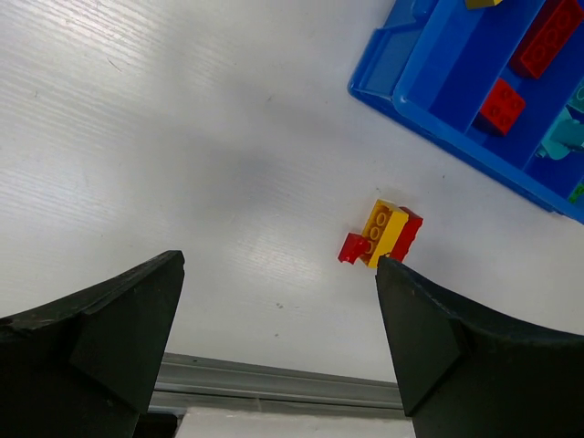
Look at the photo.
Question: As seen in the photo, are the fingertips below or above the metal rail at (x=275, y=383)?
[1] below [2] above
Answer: [2]

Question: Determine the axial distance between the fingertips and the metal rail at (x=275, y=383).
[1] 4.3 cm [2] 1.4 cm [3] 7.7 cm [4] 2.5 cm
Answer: [1]

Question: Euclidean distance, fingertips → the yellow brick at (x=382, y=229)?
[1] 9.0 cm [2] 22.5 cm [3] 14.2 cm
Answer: [2]

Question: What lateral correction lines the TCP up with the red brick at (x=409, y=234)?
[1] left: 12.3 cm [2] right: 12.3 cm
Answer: [2]

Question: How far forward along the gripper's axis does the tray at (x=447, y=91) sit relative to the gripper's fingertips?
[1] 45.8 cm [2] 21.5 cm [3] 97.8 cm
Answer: [2]

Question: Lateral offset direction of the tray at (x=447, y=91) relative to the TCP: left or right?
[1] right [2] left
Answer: [1]

